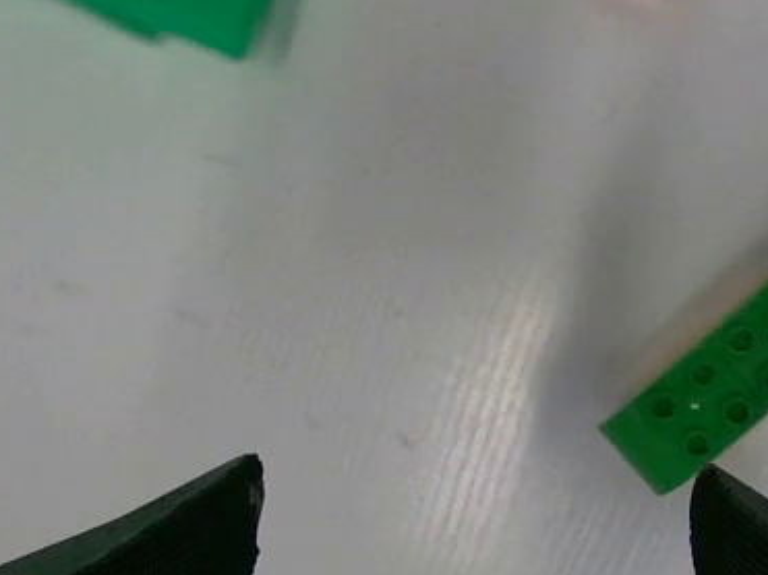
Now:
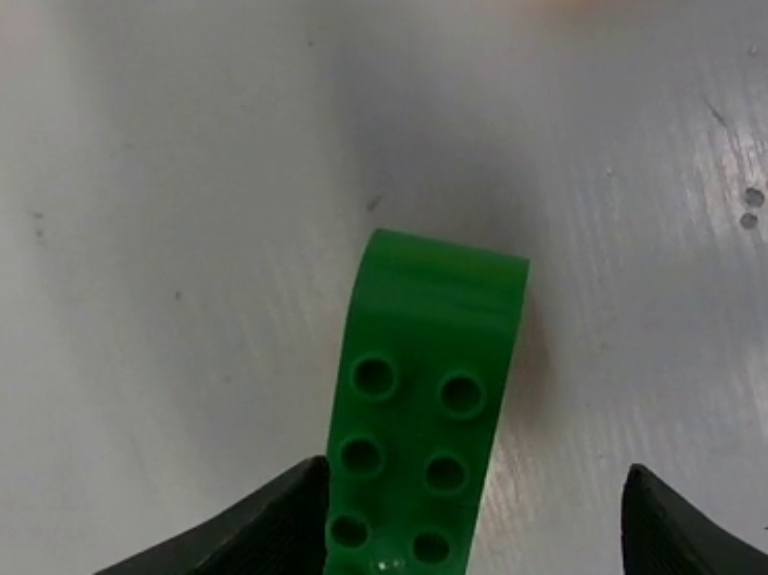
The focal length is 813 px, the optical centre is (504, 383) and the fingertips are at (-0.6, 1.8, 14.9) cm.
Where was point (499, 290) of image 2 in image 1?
out of view
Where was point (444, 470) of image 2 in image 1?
out of view
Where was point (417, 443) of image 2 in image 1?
out of view
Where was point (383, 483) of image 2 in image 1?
[740, 361]
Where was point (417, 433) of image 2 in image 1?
out of view
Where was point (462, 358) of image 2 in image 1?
out of view
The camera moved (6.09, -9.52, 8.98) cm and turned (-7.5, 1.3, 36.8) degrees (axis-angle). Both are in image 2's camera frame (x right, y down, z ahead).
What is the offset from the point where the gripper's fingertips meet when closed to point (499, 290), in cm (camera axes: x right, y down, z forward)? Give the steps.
In image 1: out of view, so can't triangulate
Estimated depth ≈ 15.2 cm
Right of the camera = (x - centre x) × depth / focal length = (499 - 504) × 15.2 / 813 = -0.1 cm
Down from the camera = (y - centre y) × depth / focal length = (290 - 383) × 15.2 / 813 = -1.7 cm
Offset = (right, down, depth) - fingertips = (-0.1, -1.7, 15.2) - (-0.6, 1.8, 14.9) = (0.5, -3.5, 0.3) cm
Between the fingers? no
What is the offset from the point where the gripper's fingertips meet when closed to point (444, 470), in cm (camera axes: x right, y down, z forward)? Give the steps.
In image 1: out of view, so can't triangulate
Estimated depth ≈ 15.5 cm
Right of the camera = (x - centre x) × depth / focal length = (444 - 504) × 15.5 / 813 = -1.1 cm
Down from the camera = (y - centre y) × depth / focal length = (470 - 383) × 15.5 / 813 = 1.7 cm
Offset = (right, down, depth) - fingertips = (-1.1, 1.7, 15.5) - (-0.6, 1.8, 14.9) = (-0.5, -0.1, 0.6) cm
Between the fingers? yes
